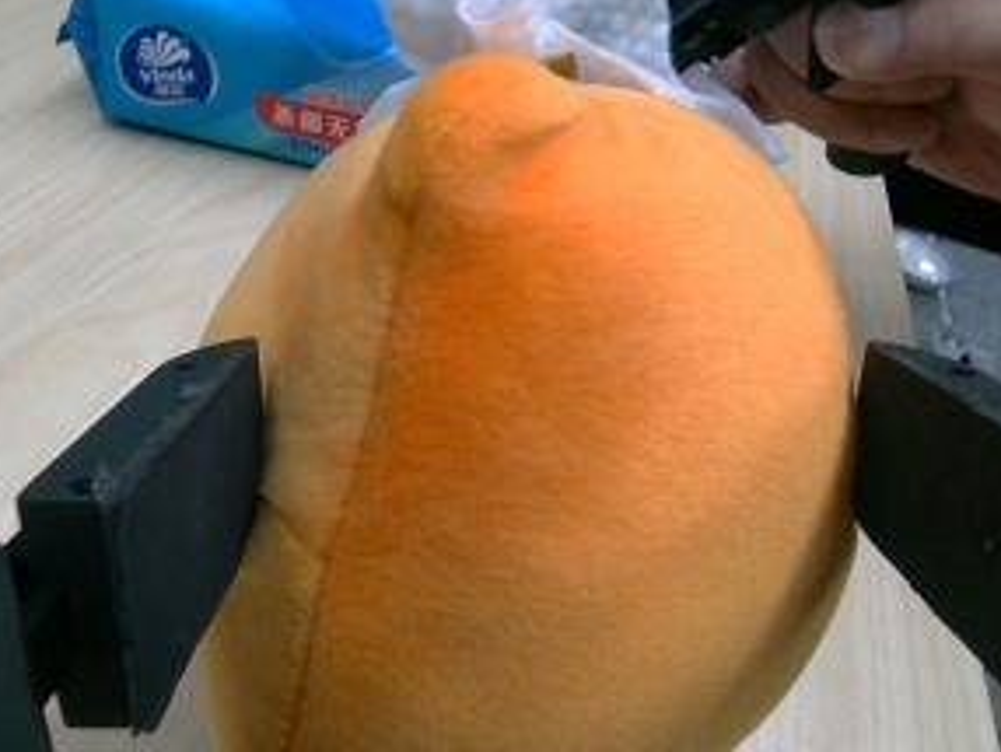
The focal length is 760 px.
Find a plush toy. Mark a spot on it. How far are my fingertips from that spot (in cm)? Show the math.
Where the fingertips would meet: at (554, 383), depth ~ 11.4 cm
Plush toy: at (533, 299), depth ~ 7.6 cm
Ahead = object depth - fingertip depth = 7.6 - 11.4 = -3.8 cm
Right of the fingertips ~ -0.5 cm
Down from the fingertips ~ -1.1 cm
Total distance = sqrt(ahead**2 + right**2 + down**2) = sqrt((-3.8)**2 + (-0.5)**2 + (-1.1)**2) = 4.0 cm
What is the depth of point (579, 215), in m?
0.077
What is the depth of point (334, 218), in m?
0.086
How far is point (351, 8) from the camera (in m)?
0.256
